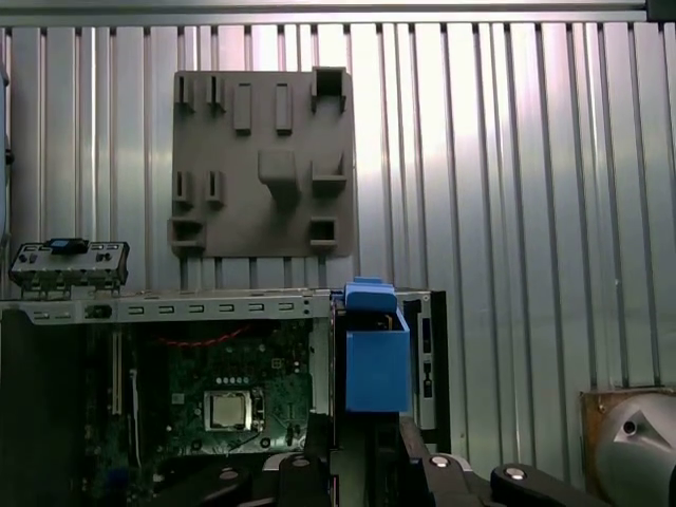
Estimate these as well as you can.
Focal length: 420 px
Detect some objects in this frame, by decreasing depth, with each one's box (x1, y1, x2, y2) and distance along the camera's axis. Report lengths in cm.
round metal part: [594, 394, 676, 507]; 43.3 cm
green motherboard: [82, 320, 312, 506]; 41.9 cm
metal bracket: [10, 239, 129, 300]; 33.9 cm
blue plastic bracket: [344, 278, 411, 413]; 12.8 cm
round metal part: [430, 456, 450, 468]; 11.1 cm
round metal part: [505, 468, 526, 481]; 10.4 cm
round metal part: [220, 469, 239, 481]; 10.3 cm

